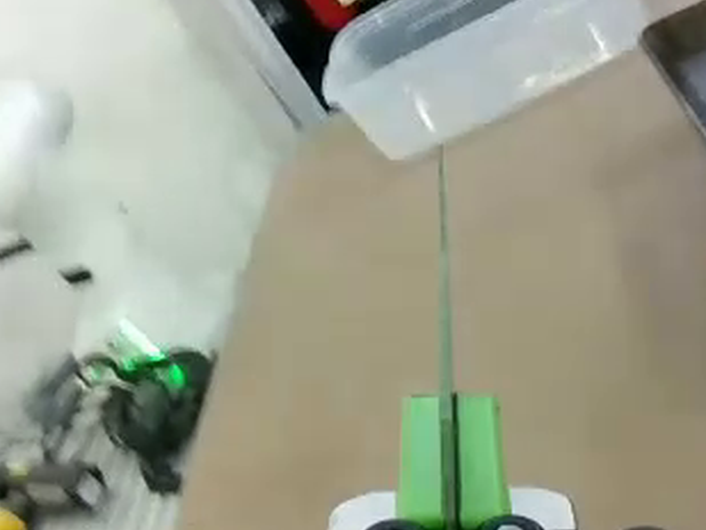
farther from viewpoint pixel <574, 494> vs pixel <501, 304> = Pixel <501, 304>
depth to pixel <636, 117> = 0.649 metres
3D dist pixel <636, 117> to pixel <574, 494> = 0.362 metres
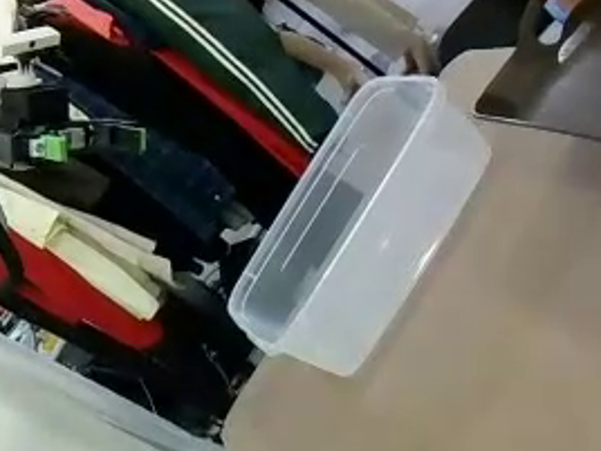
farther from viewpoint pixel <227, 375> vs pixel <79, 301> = Pixel <227, 375>
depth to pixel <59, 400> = 2.011 metres
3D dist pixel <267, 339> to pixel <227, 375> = 1.619 metres
